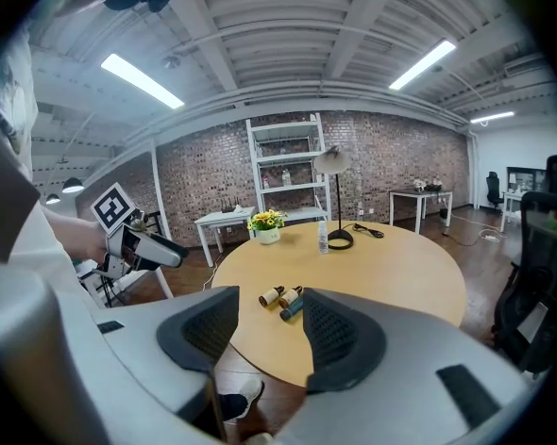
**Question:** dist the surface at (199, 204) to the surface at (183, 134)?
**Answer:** 1.49 metres.

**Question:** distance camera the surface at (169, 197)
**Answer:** 2.57 metres.

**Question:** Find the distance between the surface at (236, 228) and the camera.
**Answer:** 2.72 metres.

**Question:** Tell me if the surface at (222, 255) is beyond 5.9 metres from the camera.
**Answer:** Nope.

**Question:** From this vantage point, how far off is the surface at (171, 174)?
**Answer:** 2.46 metres.

